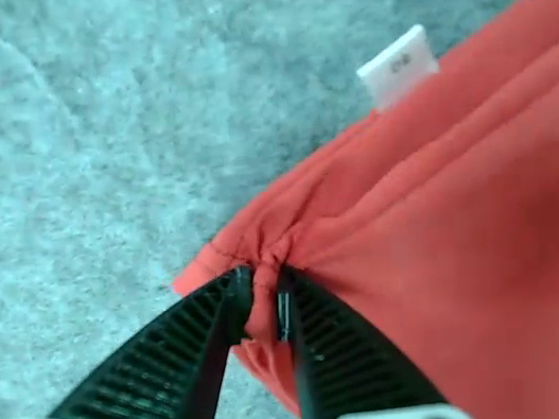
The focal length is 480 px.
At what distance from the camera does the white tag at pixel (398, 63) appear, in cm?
The depth is 10.7 cm.
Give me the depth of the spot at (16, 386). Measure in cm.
Approximately 13.9 cm.
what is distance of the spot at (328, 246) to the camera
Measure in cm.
Estimated at 12.3 cm.
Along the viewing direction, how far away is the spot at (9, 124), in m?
0.111 m.
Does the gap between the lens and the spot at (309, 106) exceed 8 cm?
Yes
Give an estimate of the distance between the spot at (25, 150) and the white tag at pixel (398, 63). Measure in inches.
Somewhere around 3.5 in.
